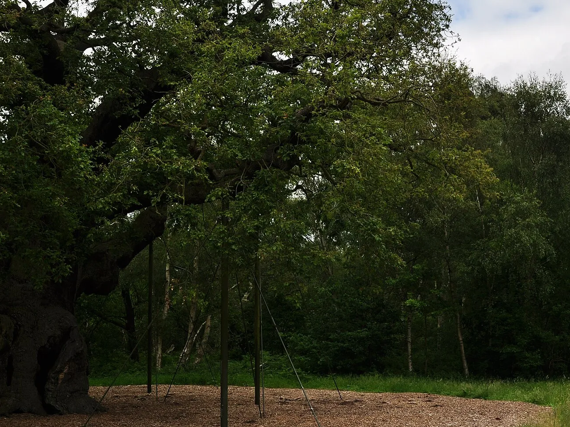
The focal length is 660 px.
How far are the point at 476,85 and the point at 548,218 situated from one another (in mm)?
10177

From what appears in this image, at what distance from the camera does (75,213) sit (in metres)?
12.8

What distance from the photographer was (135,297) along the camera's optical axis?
36439mm

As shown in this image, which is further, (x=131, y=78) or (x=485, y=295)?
(x=485, y=295)

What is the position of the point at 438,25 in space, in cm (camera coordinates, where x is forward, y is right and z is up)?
(1586, 367, 448)

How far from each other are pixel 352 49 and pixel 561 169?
17.0m

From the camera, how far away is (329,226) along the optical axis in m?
14.6

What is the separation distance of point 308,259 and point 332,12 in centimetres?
528

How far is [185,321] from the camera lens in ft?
114

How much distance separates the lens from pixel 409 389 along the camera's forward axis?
2062 centimetres

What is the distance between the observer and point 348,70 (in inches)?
502

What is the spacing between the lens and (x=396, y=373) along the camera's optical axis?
1147 inches

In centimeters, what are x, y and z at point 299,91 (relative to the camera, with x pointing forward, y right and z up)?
(1282, 29, 233)

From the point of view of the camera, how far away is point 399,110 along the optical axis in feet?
58.8

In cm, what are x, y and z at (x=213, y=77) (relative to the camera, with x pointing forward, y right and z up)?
(1252, -132, 252)

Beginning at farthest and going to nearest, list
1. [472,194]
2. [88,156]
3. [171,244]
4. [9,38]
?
[171,244], [472,194], [9,38], [88,156]

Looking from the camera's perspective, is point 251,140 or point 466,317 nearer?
point 251,140

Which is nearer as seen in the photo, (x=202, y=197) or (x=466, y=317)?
(x=202, y=197)

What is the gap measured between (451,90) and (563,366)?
17.6 m

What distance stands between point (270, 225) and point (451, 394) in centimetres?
1041

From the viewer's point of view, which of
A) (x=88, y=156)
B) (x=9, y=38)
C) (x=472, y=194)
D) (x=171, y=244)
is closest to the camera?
(x=88, y=156)

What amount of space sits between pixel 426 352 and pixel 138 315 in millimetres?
15600

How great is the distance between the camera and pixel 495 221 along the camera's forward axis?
25485 millimetres
